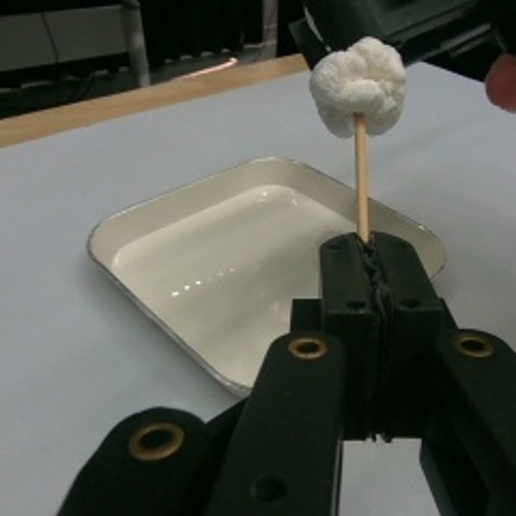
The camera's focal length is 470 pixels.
Does the width of the white marshmallow at (357, 87) exceed 0.9 cm? Yes or no?
Answer: yes
From the camera, how far is the white marshmallow at (357, 87), in cm?
Answer: 9.4 cm
